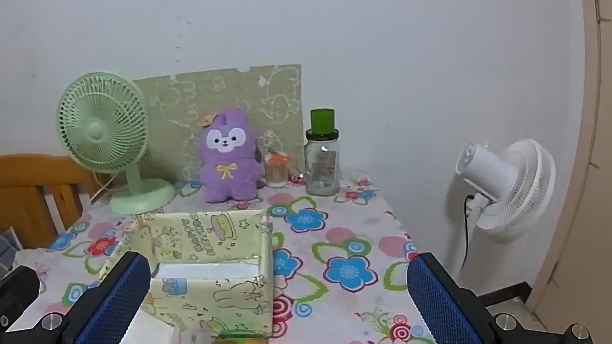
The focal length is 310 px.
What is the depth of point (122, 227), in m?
0.595
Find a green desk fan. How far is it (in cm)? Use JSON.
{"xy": [103, 129], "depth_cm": 53.2}
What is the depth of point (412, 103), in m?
0.756
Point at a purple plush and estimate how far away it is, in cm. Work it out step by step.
Location: (229, 154)
Endpoints: (199, 156), (256, 152)
Size in pixels = √((256 − 199)² + (156 − 152)²) = 57 px
Real size ≈ 13.5 cm
Depth = focal length × real size / size in pixels = 310 × 13.5 / 57 = 73.4 cm
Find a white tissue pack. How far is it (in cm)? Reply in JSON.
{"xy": [144, 340], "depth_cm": 27.4}
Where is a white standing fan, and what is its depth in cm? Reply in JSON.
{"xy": [507, 189], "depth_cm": 62.3}
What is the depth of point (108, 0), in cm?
64.1
